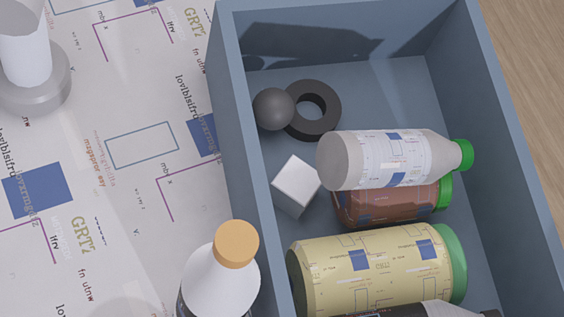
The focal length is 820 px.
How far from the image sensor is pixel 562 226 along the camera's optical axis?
1.848 meters

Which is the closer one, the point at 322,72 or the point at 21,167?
the point at 21,167

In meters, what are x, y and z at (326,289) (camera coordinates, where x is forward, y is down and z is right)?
(0.696, 0.111, 0.038)

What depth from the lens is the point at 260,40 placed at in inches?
31.91

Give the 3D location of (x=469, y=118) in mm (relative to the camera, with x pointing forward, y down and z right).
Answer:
(826, -40, 189)

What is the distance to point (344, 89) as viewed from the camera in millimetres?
876

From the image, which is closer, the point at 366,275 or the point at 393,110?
the point at 366,275

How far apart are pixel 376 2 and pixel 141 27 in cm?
25.3

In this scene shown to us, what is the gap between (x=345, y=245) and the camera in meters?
0.720

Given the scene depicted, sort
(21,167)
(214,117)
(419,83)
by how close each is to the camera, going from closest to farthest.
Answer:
1. (21,167)
2. (214,117)
3. (419,83)

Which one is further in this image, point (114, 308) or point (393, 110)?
point (393, 110)

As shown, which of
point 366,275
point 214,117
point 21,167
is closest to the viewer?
point 366,275

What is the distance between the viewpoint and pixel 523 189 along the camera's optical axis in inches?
29.13

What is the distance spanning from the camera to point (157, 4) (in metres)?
0.882

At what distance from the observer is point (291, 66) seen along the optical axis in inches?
34.39

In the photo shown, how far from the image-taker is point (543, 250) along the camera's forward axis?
0.719m

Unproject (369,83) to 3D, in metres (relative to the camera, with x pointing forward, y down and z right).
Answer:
(0.885, -0.081, 0.094)

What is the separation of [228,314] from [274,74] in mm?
328

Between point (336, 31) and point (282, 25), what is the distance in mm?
62

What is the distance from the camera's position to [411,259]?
2.357ft

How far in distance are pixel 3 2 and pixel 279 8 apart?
250mm

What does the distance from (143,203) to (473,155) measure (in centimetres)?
31.5

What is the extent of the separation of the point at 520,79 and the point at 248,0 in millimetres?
1379
